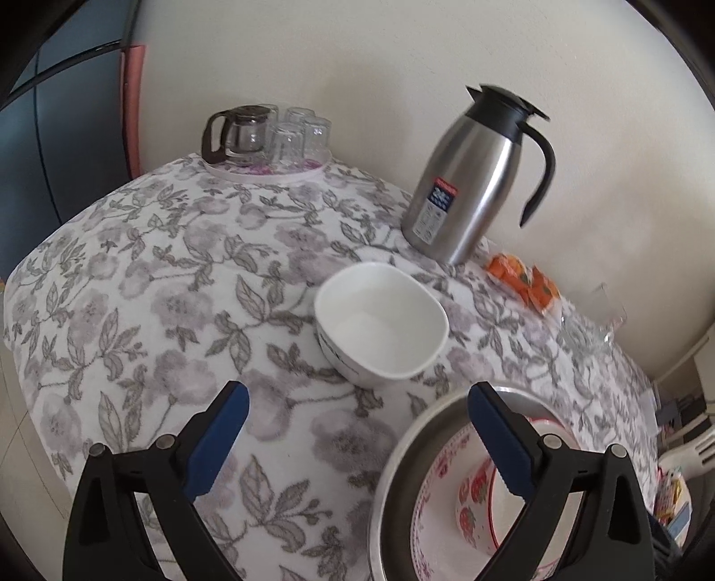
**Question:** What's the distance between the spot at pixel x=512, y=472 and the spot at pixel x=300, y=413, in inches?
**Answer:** approximately 7.3 in

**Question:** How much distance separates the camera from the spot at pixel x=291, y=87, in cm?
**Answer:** approximately 49.1 cm

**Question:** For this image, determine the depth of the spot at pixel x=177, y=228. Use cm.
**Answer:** approximately 31.1 cm

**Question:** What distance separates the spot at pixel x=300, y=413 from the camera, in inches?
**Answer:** approximately 8.6 in

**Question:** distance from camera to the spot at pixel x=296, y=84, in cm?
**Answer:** approximately 48.2 cm

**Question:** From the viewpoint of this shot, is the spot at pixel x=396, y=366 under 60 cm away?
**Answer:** yes

